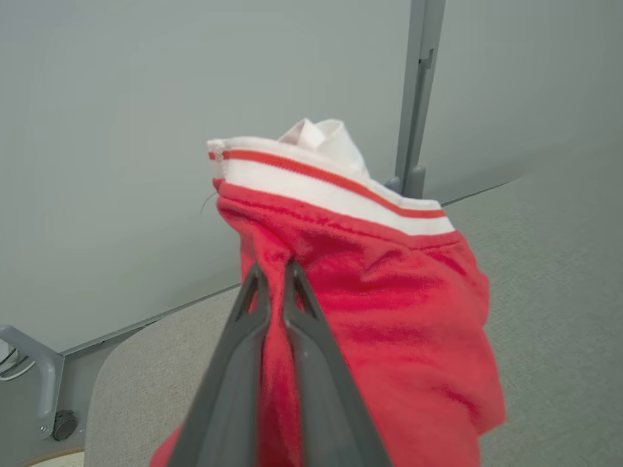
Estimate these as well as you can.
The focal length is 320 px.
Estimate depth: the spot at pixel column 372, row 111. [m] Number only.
0.610
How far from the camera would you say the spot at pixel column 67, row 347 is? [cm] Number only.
71.6
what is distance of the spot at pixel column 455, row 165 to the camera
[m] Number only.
0.824
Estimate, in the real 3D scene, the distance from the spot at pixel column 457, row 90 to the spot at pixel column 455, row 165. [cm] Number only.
20.7
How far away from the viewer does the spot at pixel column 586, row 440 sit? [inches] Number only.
11.8
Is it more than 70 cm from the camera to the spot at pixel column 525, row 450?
no
